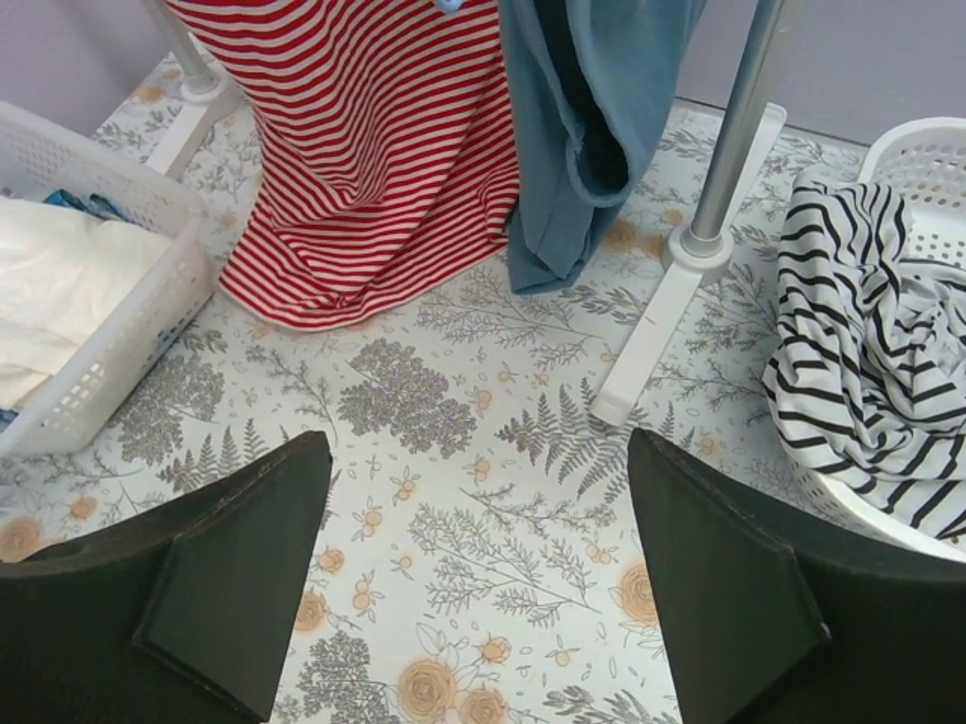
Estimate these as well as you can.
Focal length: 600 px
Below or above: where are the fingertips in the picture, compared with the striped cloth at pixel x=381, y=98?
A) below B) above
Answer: A
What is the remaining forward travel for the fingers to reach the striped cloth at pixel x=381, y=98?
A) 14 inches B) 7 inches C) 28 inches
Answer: A
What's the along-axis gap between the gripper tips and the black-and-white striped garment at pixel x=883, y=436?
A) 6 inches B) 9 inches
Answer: A
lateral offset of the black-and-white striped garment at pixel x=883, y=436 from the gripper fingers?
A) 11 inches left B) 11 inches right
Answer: B
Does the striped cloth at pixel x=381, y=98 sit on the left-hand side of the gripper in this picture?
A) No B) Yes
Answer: B
